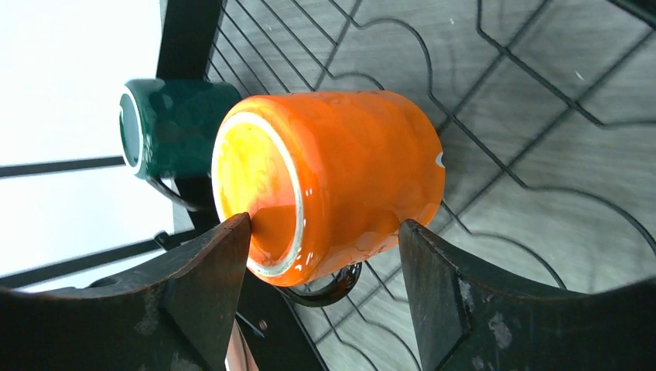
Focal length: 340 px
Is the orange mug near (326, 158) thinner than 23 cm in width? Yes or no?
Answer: yes
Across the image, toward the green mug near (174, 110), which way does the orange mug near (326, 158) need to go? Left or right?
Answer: left
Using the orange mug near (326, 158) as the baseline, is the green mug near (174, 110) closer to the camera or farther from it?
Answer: farther
